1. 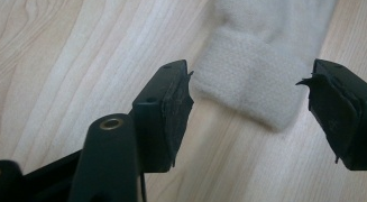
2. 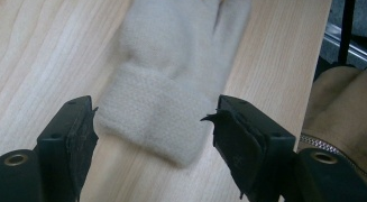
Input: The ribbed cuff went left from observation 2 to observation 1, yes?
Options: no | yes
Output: no
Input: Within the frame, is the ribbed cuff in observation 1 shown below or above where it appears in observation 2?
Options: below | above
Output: above
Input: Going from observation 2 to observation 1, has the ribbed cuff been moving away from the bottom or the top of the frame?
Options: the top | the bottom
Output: the bottom
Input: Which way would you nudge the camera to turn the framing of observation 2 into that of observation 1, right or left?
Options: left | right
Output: left
